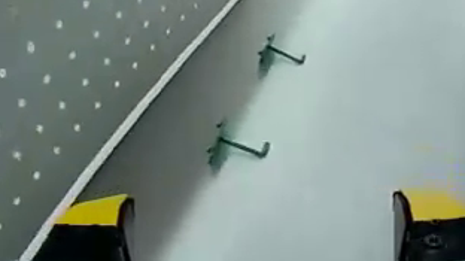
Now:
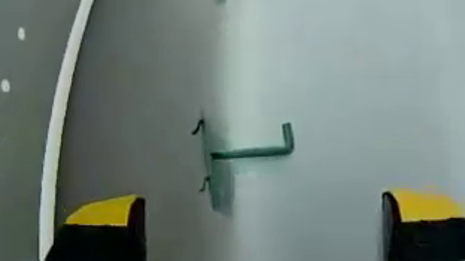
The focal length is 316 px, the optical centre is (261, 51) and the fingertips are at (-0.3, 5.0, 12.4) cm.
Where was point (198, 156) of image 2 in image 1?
[214, 138]
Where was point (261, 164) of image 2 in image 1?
[244, 156]
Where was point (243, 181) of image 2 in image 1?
[230, 160]
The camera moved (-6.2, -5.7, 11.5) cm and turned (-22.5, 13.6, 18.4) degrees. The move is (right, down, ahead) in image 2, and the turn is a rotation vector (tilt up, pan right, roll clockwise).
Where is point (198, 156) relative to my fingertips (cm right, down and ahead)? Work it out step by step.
In image 1: (214, 138)
Lens distortion: small
Without the rotation = (214, 138) rotated by (22.5, -13.6, -18.4) degrees = (148, 37)
Shift in y = 37 - 156 = -119 px
Pixels from centre = 37 - 51 = -14 px
Depth = (focal length * move down - pixels from centre * move ahead) / shift = (316 * (-5.7) - (-14) * 11.5) / (-119) = (-1801.2 - (-161)) / (-119) = -1640.2 / (-119) = 13.8 cm
Right of the camera ≈ -2.9 cm
Down from the camera ≈ 4.8 cm
Offset = (right, down, depth) - fingertips = (-2.9, 4.8, 13.8) - (-0.3, 5.0, 12.4) = (-2.6, -0.2, 1.4) cm
Is that point where the fingertips would close? maybe
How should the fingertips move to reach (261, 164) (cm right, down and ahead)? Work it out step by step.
In image 1: (244, 156)
Lens distortion: small
Without the rotation = (244, 156) rotated by (22.5, -13.6, -18.4) degrees = (184, 43)
Shift in y = 43 - 164 = -121 px
Pixels from centre = 43 - 51 = -8 px
Depth = (focal length * move down - pixels from centre * move ahead) / shift = (316 * (-5.7) - (-8) * 11.5) / (-121) = (-1801.2 - (-92)) / (-121) = -1709.2 / (-121) = 14.1 cm
Right of the camera ≈ 0.0 cm
Down from the camera ≈ 5.3 cm
Offset = (right, down, depth) - fingertips = (0.0, 5.3, 14.1) - (-0.3, 5.0, 12.4) = (0.3, 0.3, 1.7) cm
Is that point where the fingertips would close? no
